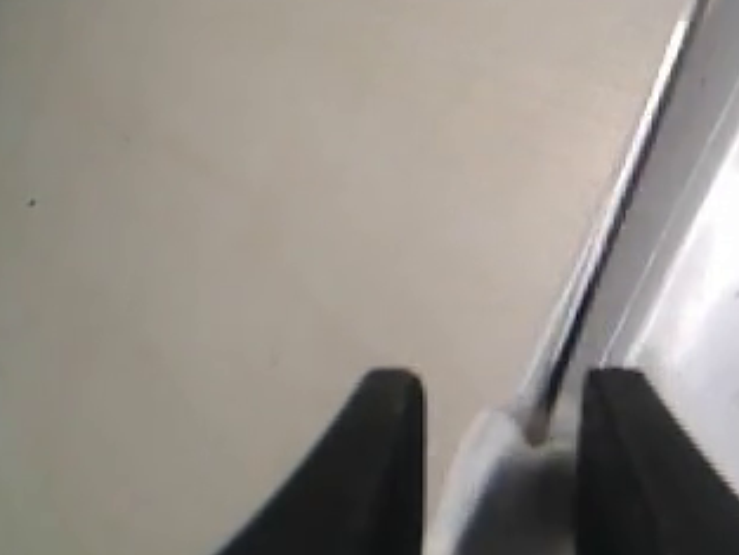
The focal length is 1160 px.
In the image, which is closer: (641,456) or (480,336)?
(641,456)

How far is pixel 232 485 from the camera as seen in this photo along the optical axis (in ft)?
1.287

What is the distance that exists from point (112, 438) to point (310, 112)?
0.553 feet

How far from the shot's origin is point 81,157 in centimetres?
57.0

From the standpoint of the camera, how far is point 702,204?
0.235 meters

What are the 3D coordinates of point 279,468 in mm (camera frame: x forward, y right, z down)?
(369, -26, 57)

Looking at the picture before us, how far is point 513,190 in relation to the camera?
0.954 ft

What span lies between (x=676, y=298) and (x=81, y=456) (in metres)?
0.327

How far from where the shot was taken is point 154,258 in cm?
47.7

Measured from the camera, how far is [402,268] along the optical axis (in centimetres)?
32.9

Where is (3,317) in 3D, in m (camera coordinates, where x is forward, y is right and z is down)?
(0.622, -0.182, 0.018)

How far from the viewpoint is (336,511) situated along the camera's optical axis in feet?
0.297

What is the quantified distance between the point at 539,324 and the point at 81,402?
0.289m

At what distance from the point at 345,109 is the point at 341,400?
9.1 centimetres

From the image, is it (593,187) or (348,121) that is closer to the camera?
(593,187)

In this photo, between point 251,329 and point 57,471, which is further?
point 57,471

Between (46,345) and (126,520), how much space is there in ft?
0.442

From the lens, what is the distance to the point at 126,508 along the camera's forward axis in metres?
0.460

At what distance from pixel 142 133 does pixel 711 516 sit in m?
0.446

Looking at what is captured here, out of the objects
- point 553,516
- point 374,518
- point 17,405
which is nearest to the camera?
point 374,518

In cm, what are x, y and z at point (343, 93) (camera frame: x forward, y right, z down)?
(37.2, -0.9, -5.9)

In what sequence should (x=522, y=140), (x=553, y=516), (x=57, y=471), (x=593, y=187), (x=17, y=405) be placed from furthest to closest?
(x=17, y=405)
(x=57, y=471)
(x=522, y=140)
(x=593, y=187)
(x=553, y=516)

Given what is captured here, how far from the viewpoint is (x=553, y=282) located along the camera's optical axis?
0.273 m
